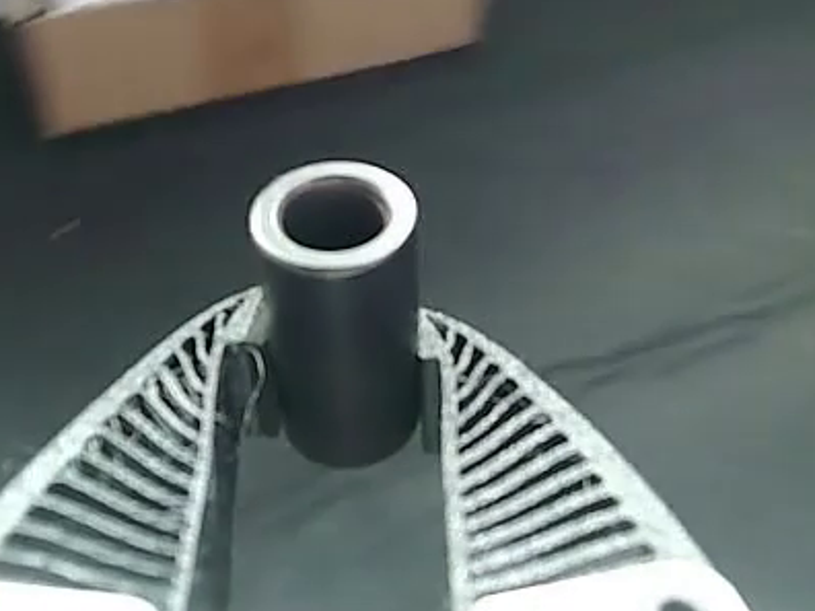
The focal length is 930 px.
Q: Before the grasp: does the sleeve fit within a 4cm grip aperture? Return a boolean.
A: True
